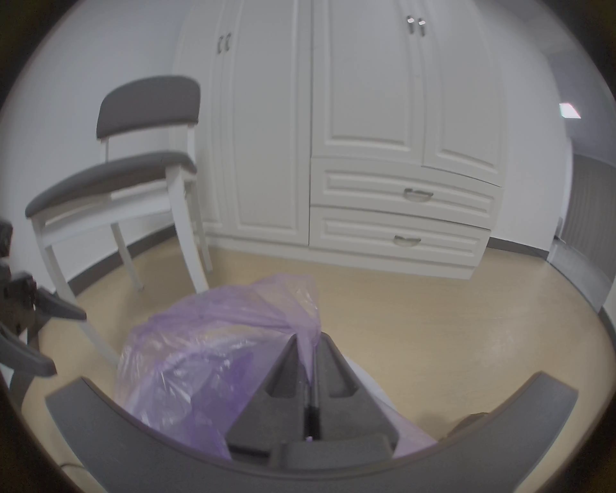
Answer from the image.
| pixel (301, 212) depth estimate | 26 in. |
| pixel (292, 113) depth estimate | 20 in. |
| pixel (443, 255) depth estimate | 23 in. |
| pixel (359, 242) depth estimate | 26 in. |
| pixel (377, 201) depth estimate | 22 in. |
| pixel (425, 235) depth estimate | 22 in. |
